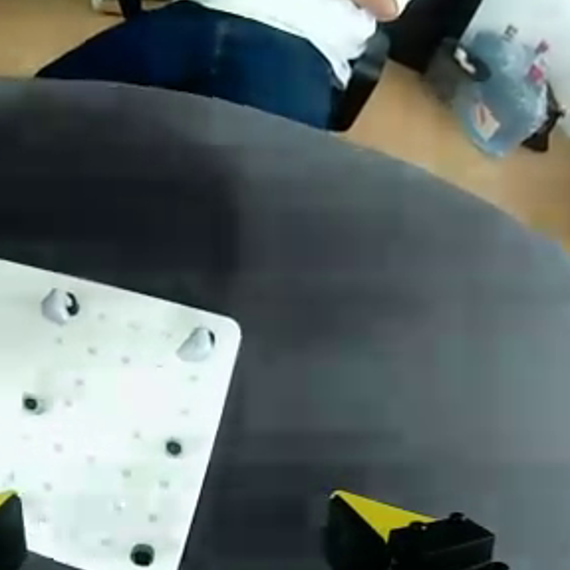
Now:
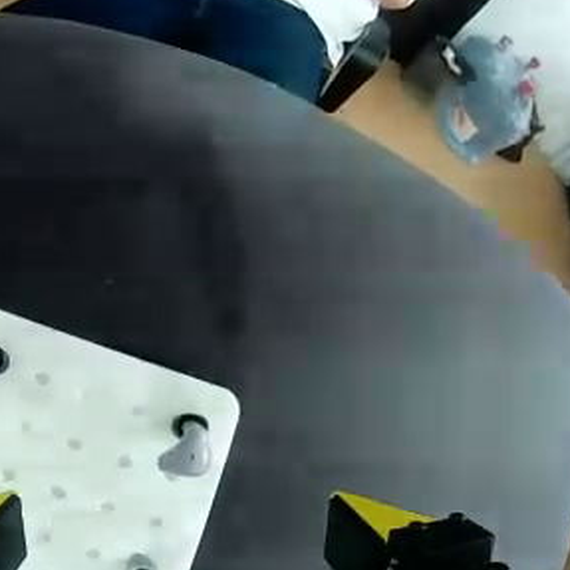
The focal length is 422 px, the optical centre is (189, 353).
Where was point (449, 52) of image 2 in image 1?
[461, 52]
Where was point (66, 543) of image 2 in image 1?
[117, 433]
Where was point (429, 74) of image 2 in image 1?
[446, 77]
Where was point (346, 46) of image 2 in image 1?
[351, 64]
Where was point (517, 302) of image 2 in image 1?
[495, 255]
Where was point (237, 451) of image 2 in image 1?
[243, 367]
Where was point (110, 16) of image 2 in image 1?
[137, 66]
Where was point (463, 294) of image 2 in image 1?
[435, 250]
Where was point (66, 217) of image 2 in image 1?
[114, 219]
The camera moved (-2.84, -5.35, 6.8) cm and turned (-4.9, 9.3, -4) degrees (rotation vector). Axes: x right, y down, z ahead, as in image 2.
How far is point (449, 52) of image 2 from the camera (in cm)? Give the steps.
Same point in image 1: (461, 52)
Lens distortion: too large to triangulate
Depth: about 114.7 cm
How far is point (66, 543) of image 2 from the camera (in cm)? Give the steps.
Same point in image 1: (117, 433)
Lens distortion: too large to triangulate
Depth: about 14.7 cm
